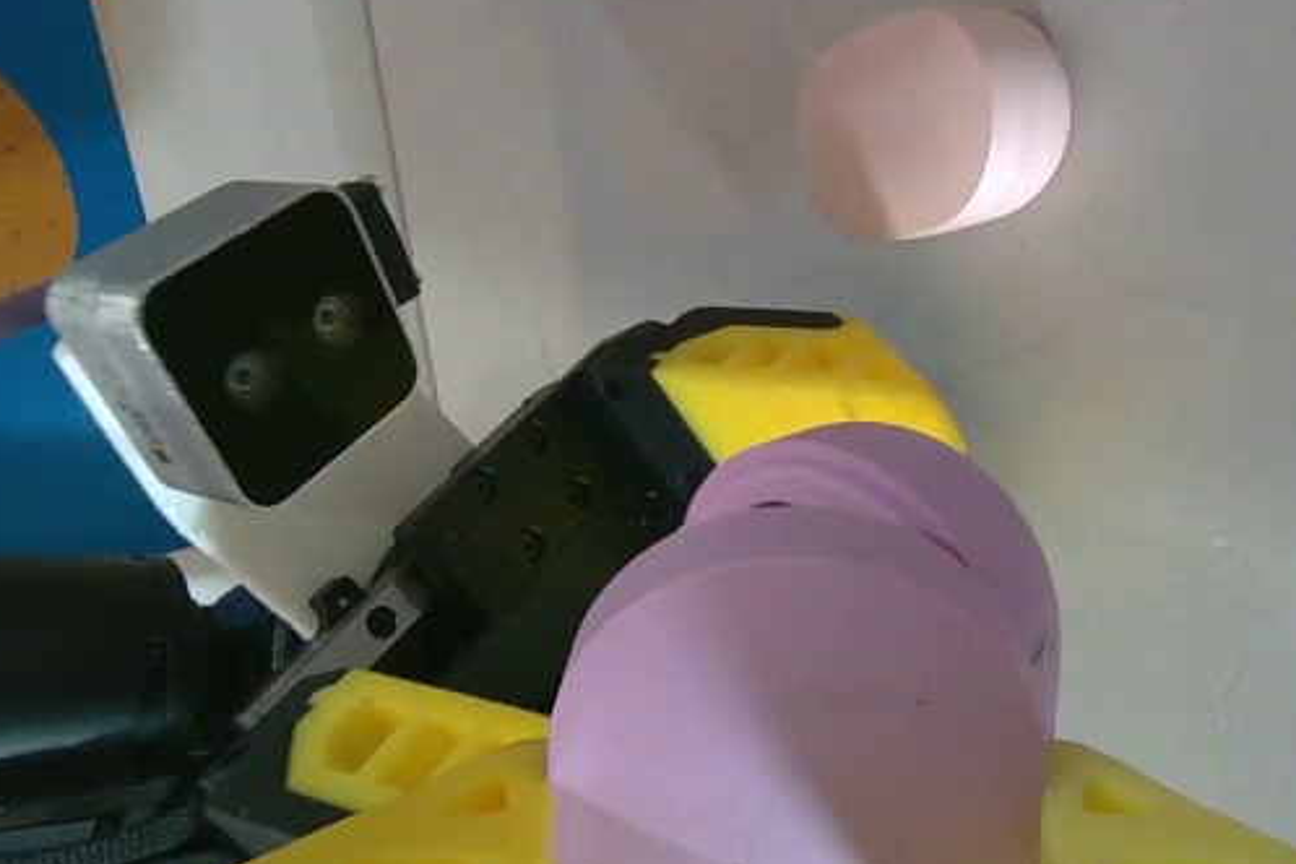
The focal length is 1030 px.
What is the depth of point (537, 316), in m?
0.448
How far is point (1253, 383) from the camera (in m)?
0.168
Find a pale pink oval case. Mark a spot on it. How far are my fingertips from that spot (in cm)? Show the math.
Where the fingertips would meet: at (800, 808), depth ≈ 9.4 cm
Pale pink oval case: at (932, 115), depth ≈ 18.0 cm
Forward = object depth - fingertip depth = 18.0 - 9.4 = 8.6 cm
Right of the fingertips ≈ 2.4 cm
Down from the fingertips ≈ -9.1 cm
Distance = √(forward² + right² + down²) = √(8.6² + 2.4² + (-9.1)²) = 12.7 cm
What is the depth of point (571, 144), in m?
0.375
